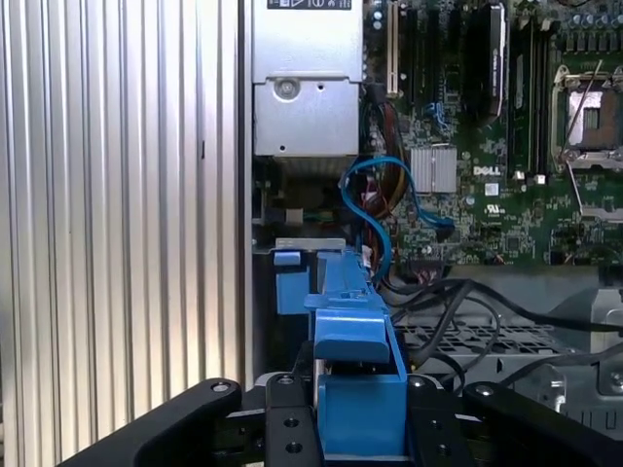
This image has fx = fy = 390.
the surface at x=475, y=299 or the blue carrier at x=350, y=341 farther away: The surface at x=475, y=299
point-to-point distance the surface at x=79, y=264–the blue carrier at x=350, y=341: 377 millimeters
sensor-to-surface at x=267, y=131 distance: 229 millimeters
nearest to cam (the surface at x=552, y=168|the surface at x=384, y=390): The surface at x=384, y=390
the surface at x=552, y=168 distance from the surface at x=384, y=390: 360 millimeters
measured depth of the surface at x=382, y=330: 114 millimeters
